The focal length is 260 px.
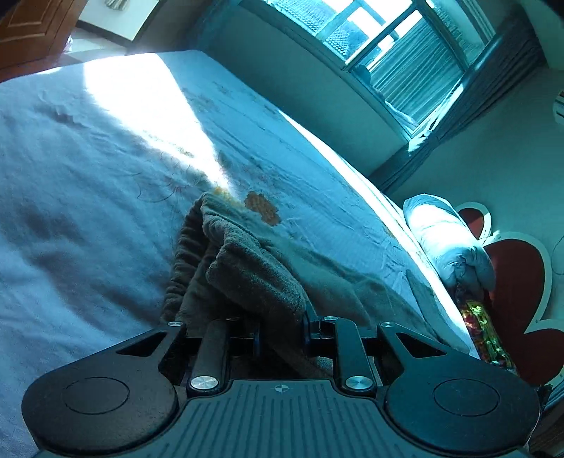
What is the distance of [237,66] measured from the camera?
128.3cm

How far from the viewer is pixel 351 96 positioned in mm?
1524

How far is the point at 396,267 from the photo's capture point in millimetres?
601

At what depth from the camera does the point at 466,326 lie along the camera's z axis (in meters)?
0.89

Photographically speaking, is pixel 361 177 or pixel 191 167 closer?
pixel 191 167

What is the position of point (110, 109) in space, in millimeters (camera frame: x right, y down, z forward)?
(-210, -166, 243)

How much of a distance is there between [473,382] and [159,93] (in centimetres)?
50.5

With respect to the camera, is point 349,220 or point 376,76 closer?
point 349,220

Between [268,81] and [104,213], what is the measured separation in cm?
154.7

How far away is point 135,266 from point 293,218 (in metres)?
0.27

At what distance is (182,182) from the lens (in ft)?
0.87

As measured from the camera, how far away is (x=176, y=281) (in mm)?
173

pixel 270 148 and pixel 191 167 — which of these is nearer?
pixel 191 167

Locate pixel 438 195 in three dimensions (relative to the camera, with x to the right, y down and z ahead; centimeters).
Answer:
(128.7, -40.7, 186.9)

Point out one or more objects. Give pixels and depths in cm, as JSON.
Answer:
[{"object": "bed sheet", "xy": [88, 169], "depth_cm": 17.6}, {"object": "gathered waistband", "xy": [183, 254], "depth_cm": 18.7}, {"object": "pants", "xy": [254, 278], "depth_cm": 11.9}]

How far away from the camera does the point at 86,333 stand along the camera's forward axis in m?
0.11

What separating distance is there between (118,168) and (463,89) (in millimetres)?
2208

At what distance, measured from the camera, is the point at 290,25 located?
1189 millimetres
